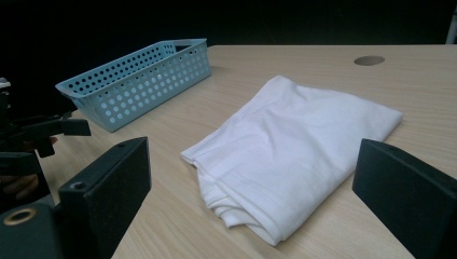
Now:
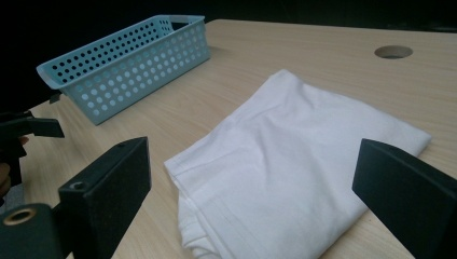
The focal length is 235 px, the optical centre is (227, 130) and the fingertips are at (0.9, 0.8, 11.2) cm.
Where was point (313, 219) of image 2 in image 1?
[314, 173]
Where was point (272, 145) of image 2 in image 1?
[275, 128]
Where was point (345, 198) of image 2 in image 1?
[339, 158]
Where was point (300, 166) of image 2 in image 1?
[300, 140]
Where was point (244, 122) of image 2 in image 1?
[249, 115]
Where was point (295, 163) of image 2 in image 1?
[296, 139]
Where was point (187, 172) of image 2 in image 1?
[204, 154]
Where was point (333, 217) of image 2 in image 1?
[330, 171]
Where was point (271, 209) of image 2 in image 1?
[279, 171]
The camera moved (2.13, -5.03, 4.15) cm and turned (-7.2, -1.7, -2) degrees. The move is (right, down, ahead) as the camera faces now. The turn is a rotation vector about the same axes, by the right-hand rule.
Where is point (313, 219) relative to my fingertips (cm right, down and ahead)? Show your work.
In image 1: (314, 173)
Lens distortion: small
Without the rotation = (314, 173) rotated by (7.2, 1.7, 2) degrees = (320, 146)
Disparity in y = 146 - 219 = -73 px
Pixels from centre = 146 - 130 = 16 px
Depth = (focal length * move down - pixels from centre * move ahead) / disparity = (235 * (-5.03) - 16 * 4.15) / (-73) = (-1182.05 - 66.4) / (-73) = -1248.45 / (-73) = 17.1 cm
Right of the camera = (x - centre x) * depth / focal length = (313 - 227) * 17.1 / 235 = 6.3 cm
Down from the camera = (y - centre y) * depth / focal length = (219 - 130) * 17.1 / 235 = 6.5 cm
Offset = (right, down, depth) - fingertips = (6.3, 6.5, 17.1) - (0.9, 0.8, 11.2) = (5.4, 5.7, 5.9) cm
If I closed now, would that point be between the fingertips? no
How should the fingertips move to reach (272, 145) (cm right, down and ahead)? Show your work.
In image 1: (275, 128)
Lens distortion: small
Without the rotation = (275, 128) rotated by (7.2, 1.7, 2) degrees = (283, 100)
Disparity in y = 100 - 145 = -45 px
Pixels from centre = 100 - 130 = -30 px
Depth = (focal length * move down - pixels from centre * move ahead) / disparity = (235 * (-5.03) - (-30) * 4.15) / (-45) = (-1182.05 - (-124.5)) / (-45) = -1057.55 / (-45) = 23.5 cm
Right of the camera = (x - centre x) * depth / focal length = (272 - 227) * 23.5 / 235 = 4.5 cm
Down from the camera = (y - centre y) * depth / focal length = (145 - 130) * 23.5 / 235 = 1.5 cm
Offset = (right, down, depth) - fingertips = (4.5, 1.5, 23.5) - (0.9, 0.8, 11.2) = (3.6, 0.7, 12.3) cm
If I closed now, would that point be between the fingertips? no
